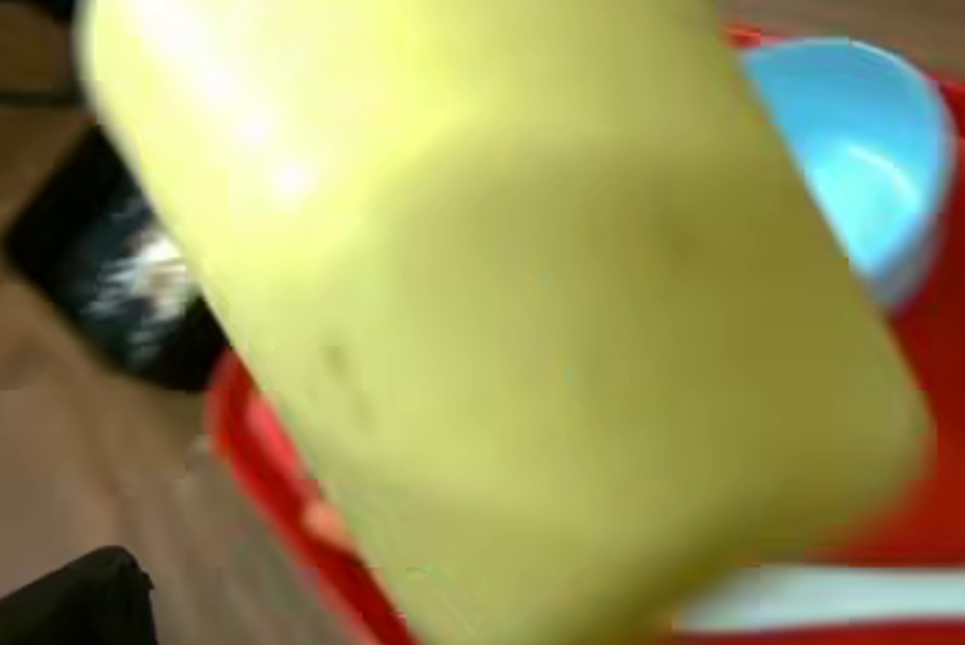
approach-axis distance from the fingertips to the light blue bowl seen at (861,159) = 10.4 in
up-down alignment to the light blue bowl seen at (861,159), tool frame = down 1.4 in
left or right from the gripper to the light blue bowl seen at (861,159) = right
